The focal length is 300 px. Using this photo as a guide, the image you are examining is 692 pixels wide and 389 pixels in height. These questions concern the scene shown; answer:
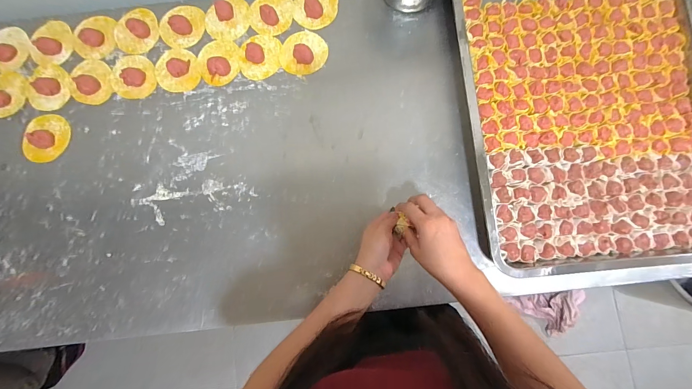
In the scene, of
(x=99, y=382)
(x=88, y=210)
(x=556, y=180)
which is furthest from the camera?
(x=99, y=382)

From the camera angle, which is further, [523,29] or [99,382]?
[99,382]

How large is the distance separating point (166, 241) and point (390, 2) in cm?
59.1

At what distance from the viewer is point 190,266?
0.514m

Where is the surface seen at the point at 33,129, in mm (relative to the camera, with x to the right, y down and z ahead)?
(-549, -114, 528)

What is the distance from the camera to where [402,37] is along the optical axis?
55.6cm

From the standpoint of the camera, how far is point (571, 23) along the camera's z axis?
0.509m

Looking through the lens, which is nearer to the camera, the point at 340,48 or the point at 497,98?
the point at 497,98

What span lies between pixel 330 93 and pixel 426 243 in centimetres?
31.9

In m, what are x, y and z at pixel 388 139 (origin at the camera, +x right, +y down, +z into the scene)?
(0.075, -0.098, 0.530)

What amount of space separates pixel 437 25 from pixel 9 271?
2.841ft

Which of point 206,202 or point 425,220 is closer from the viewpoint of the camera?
point 425,220

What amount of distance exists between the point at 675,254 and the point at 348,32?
0.648 m

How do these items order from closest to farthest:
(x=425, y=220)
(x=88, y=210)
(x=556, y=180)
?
(x=425, y=220)
(x=556, y=180)
(x=88, y=210)

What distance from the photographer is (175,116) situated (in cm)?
54.2

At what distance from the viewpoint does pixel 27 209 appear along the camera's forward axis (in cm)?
51.8

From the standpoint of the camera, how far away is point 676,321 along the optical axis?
1.136m

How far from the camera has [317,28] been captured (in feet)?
1.829

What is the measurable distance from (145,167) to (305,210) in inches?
11.64

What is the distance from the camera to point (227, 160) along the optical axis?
1.748ft

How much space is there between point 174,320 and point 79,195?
11.09 inches

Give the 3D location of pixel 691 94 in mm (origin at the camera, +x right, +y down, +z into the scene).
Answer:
(567, -165, 493)

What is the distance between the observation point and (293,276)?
50.6 centimetres
